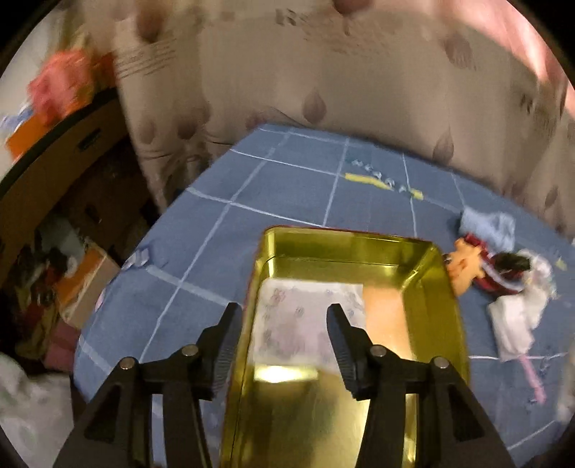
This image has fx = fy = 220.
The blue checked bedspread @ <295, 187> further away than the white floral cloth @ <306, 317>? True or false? true
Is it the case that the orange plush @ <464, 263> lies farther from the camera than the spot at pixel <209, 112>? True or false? false
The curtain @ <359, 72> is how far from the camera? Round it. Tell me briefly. Around 11 in.
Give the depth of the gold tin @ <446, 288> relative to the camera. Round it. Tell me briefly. 6 in from the camera.
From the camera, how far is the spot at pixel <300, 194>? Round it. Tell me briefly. Depth: 12 in.
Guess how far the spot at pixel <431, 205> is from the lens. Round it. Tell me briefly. 12 in.
